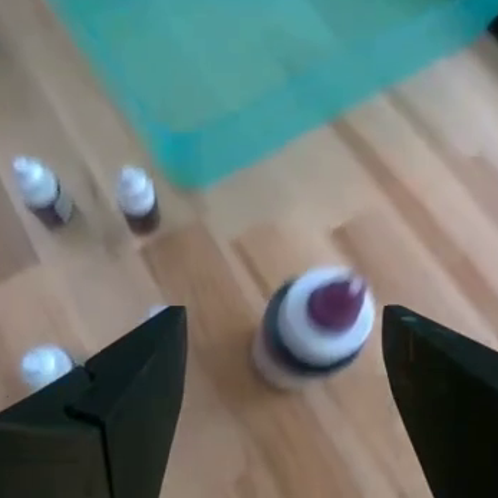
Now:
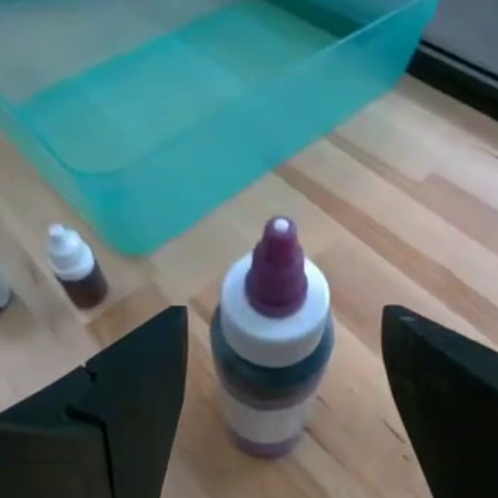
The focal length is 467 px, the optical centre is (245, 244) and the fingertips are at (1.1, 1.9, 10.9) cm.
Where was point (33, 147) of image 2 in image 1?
[106, 72]
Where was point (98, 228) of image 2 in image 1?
[158, 161]
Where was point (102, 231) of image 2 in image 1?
[162, 166]
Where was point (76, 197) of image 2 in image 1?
[144, 131]
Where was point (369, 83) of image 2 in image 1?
[444, 44]
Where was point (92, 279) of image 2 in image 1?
[150, 215]
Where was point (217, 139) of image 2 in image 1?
[286, 102]
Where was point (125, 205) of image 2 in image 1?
[190, 155]
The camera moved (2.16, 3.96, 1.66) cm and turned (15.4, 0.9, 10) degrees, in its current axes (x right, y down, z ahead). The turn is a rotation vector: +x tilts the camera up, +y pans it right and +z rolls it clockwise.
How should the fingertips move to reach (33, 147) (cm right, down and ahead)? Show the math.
Match in image 1: (106, 72)
Lens distortion: small
Corrected for the turn = (106, 72) rotated by (-15.4, -0.9, -10) degrees = (90, 229)
Disparity in y = 229 - 147 = 82 px
Pixels from centre = 229 - 244 = -15 px
Depth = (focal length * move down - pixels from centre * move ahead) / disparity = (467 * 3.96 - (-15) * 1.66) / 82 = (1849.32 - (-24.9)) / 82 = 1874.22 / 82 = 22.9 cm
Right of the camera ≈ -10.5 cm
Down from the camera ≈ -4.8 cm
From the fingertips = (right, down, depth) - fingertips = (-10.5, -4.8, 22.9) - (1.1, 1.9, 10.9) = (-11.6, -6.7, 12.0) cm
Would the fingertips close on that exact spot? no
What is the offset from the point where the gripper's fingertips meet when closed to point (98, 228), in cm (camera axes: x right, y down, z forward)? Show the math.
Match in image 1: (158, 161)
Lens distortion: small
Corrected for the turn = (158, 161) rotated by (-15.4, -0.9, -10) degrees = (149, 304)
Disparity in y = 304 - 228 = 76 px
Pixels from centre = 304 - 244 = 60 px
Depth = (focal length * move down - pixels from centre * move ahead) / disparity = (467 * 3.96 - 60 * 1.66) / 76 = (1849.32 - 99.6) / 76 = 1749.72 / 76 = 23.0 cm
Right of the camera = (x - centre x) * depth / focal length = (98 - 245) * 23.0 / 467 = -7.2 cm
Down from the camera = (y - centre y) * depth / focal length = (228 - 244) * 23.0 / 467 = -0.8 cm
From the fingertips = (right, down, depth) - fingertips = (-7.2, -0.8, 23.0) - (1.1, 1.9, 10.9) = (-8.3, -2.7, 12.1) cm
Would the fingertips close on that exact spot? no
